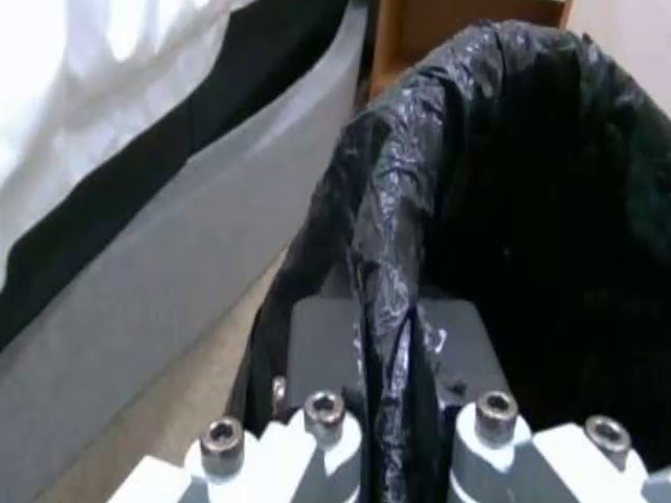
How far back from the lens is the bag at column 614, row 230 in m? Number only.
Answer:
0.207
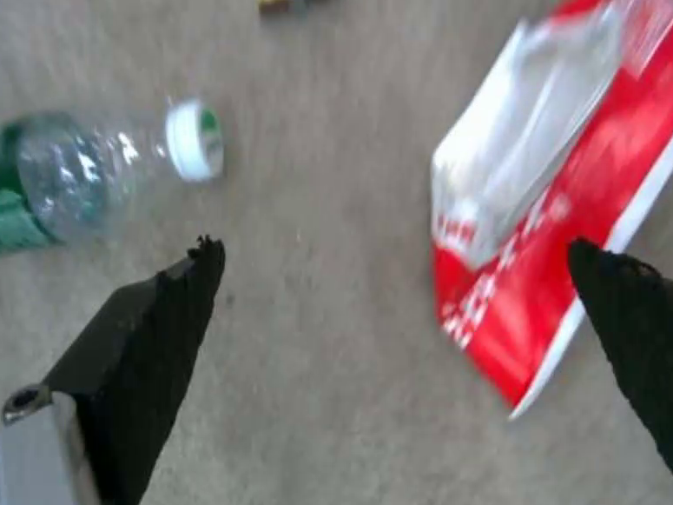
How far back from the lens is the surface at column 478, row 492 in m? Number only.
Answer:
0.229
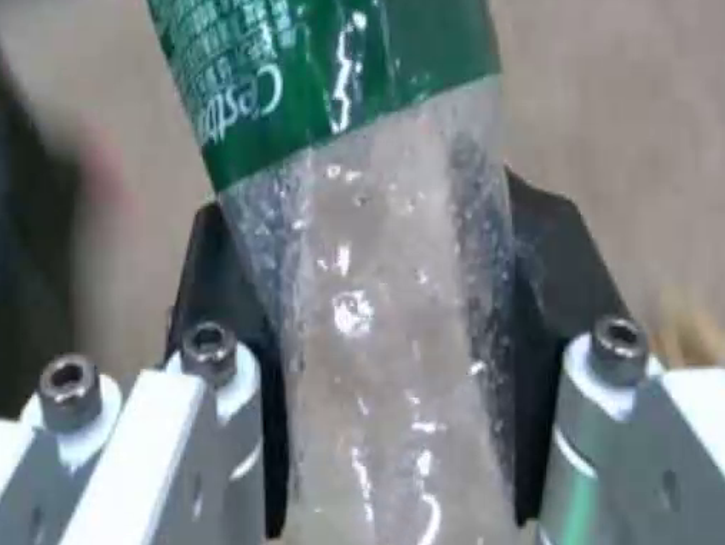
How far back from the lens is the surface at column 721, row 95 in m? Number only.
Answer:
0.821
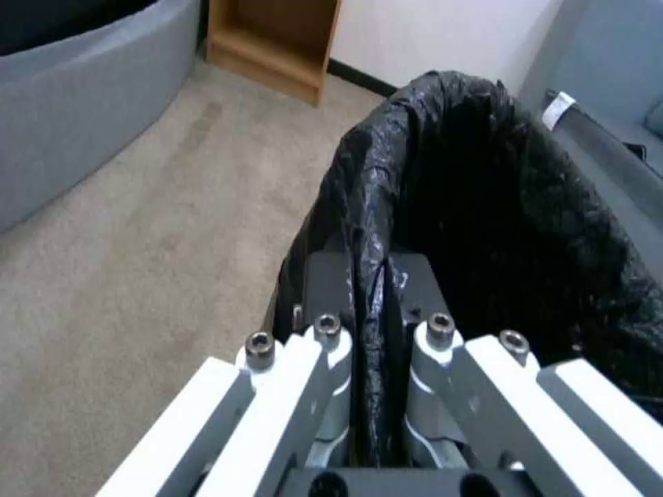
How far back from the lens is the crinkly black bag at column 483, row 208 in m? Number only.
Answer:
0.208
